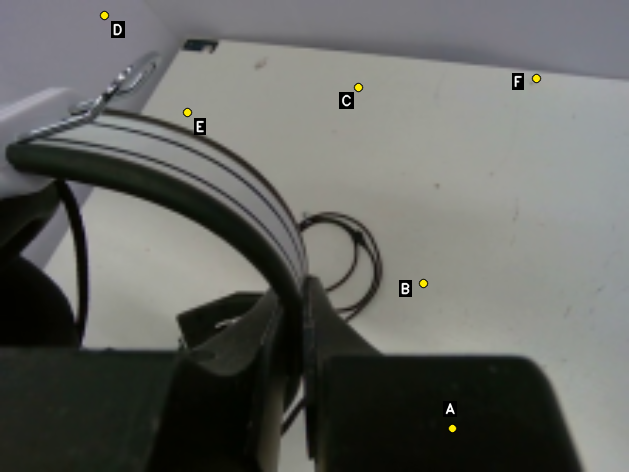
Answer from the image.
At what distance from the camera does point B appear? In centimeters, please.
51.5 centimeters
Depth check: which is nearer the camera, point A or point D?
point A
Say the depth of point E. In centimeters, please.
82.8 centimeters
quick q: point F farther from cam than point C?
no
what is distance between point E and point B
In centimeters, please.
62.2 centimeters
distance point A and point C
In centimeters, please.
70.9 centimeters
